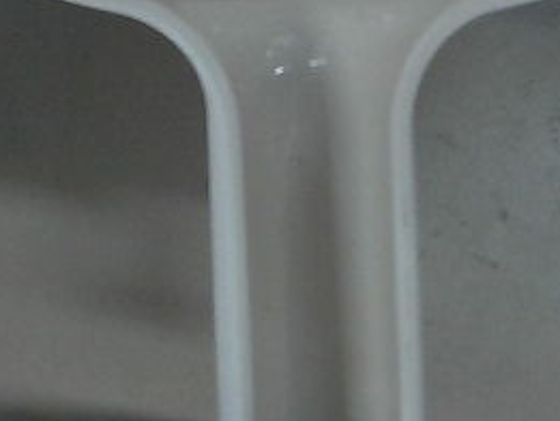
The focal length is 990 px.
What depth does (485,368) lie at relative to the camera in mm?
295

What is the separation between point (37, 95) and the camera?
25.9 centimetres

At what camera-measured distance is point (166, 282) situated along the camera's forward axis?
277 mm

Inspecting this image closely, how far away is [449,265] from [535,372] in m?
0.043

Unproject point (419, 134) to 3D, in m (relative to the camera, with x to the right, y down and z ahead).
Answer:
(0.038, -0.021, 0.273)

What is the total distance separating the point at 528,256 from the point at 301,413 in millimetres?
152

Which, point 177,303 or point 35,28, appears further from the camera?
point 177,303

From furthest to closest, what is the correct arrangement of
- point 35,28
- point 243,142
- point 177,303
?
point 177,303 > point 35,28 > point 243,142

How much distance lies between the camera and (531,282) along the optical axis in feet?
0.946

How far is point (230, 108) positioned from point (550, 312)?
171 millimetres

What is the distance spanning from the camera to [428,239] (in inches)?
11.09

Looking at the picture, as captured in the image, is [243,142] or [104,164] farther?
[104,164]

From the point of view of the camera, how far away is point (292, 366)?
0.497 ft

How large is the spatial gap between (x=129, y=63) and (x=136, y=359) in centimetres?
8.4

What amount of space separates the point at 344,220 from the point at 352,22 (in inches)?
1.23

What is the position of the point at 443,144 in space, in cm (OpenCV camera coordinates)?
(4.5, -1.8, 27.5)

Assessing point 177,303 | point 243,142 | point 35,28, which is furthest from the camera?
point 177,303

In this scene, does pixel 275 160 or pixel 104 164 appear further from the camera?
pixel 104 164

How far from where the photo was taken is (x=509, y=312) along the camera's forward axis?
0.290m

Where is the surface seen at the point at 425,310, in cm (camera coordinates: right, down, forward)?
(4.1, 2.8, 28.8)

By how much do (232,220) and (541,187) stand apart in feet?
0.504

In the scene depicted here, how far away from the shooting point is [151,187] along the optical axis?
0.269 m

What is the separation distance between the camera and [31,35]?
0.836 feet
